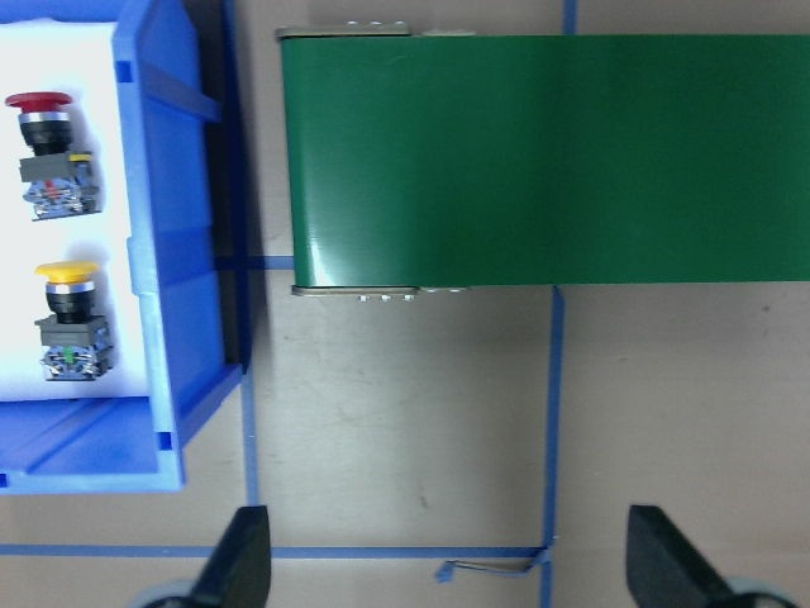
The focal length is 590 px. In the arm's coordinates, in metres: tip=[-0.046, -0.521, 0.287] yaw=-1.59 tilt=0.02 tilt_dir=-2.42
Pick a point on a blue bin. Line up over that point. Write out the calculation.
Blue bin: at (122, 443)
Spot straight below the gripper: (422, 333)
Gap right in the picture ≈ -0.186 m
Gap up in the picture ≈ -0.047 m
Picture right, in the arm's axes = (cos(yaw), sin(yaw)) = (cos(-1.59), sin(-1.59)) = (-0.019, -1.000)
Picture up, in the arm's axes = (-sin(yaw), cos(yaw)) = (1.000, -0.019)
Move = gap right · picture right + gap up · picture up = -0.186 · (-0.019, -1.000) + (-0.047) · (1.000, -0.019) = (-0.043, 0.187) m
Goal = tip + move = (-0.046, -0.521) + (-0.043, 0.187) = (-0.089, -0.334) m
Length of the move = √((-0.043)² + 0.187²) = 0.192 m
Lined up before moving (within 0.02 m)? 0.192 ≥ 0.02, so no
